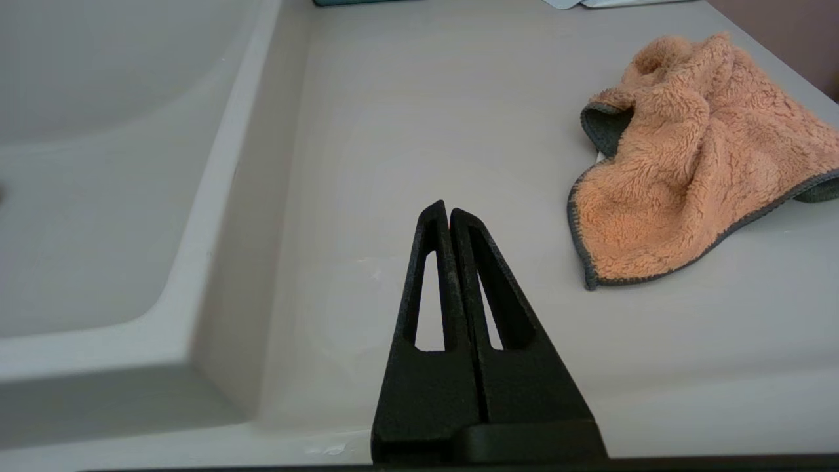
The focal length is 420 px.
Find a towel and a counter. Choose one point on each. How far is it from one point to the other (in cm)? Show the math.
Towel: at (694, 170), depth ≈ 22.4 cm
Counter: at (407, 118), depth ≈ 29.5 cm
Offset in the image plane ≈ 16.3 cm
Depth offset = 29.5 - 22.4 = 7.1 cm
Straight-line distance = sqrt(offset in the image plane^2 + depth offset^2) = sqrt(16.3^2 + 7.1^2) = 17.8 cm
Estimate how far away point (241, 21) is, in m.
0.33
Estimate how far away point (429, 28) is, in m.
0.37
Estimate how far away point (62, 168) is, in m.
0.36
